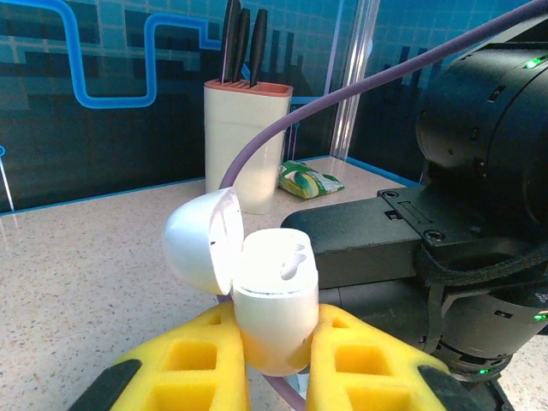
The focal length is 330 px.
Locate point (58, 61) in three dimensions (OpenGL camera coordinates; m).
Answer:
(-0.320, 0.214, -0.490)

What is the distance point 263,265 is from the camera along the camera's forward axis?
7.9 cm

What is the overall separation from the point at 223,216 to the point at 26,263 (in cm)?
42.5

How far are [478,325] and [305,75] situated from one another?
2.510 feet

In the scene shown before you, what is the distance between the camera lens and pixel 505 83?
0.116 metres

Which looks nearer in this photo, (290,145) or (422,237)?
(422,237)

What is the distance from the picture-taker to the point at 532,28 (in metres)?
0.137

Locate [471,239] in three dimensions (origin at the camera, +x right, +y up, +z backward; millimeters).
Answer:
(72, -12, -120)

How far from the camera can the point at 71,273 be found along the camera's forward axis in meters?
0.387

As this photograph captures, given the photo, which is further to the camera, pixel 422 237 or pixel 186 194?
pixel 186 194

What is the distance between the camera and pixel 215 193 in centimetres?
9.2

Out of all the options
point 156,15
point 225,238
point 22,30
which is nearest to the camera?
point 225,238

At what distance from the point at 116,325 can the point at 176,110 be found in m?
0.436

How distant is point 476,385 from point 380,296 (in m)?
0.125

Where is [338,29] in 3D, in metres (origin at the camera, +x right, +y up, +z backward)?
(0.161, 0.436, -0.823)

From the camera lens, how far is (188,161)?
70.0 cm

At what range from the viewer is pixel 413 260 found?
0.421ft

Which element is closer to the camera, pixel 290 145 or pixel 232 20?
pixel 232 20

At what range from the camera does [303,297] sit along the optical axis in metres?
0.070

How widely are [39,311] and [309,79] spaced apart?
72.8cm

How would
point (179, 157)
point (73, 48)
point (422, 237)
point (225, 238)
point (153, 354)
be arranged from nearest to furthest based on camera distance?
point (153, 354)
point (225, 238)
point (422, 237)
point (73, 48)
point (179, 157)

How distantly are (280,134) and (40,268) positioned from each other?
0.365 m

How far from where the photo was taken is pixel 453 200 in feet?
0.488
